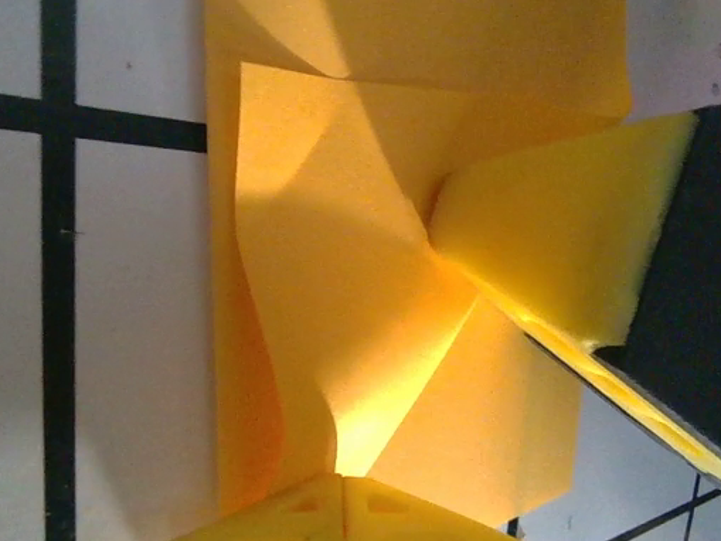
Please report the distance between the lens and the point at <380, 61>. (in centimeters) 9.3 centimeters
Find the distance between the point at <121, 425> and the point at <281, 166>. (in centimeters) 4.4 centimeters
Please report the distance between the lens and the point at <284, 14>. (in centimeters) 8.2 centimeters
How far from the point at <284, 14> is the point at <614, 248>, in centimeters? 5.6 centimeters
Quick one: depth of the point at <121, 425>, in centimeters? 7.6 centimeters
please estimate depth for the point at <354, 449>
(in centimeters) 9.8 centimeters
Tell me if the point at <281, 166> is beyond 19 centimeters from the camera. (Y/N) N
